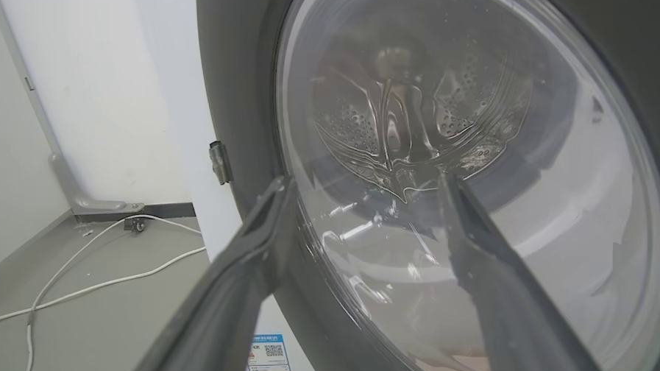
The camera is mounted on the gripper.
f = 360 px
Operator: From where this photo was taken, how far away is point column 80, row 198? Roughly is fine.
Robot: 1210 millimeters
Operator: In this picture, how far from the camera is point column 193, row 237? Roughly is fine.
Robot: 1128 millimeters
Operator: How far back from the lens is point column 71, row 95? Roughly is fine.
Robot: 1051 millimeters
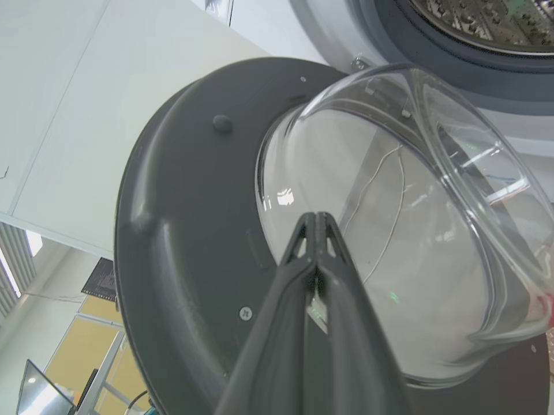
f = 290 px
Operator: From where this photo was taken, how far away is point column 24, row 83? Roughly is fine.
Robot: 393 millimeters
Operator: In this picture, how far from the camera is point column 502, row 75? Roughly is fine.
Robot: 346 millimeters
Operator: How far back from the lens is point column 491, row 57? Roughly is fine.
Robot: 361 millimeters
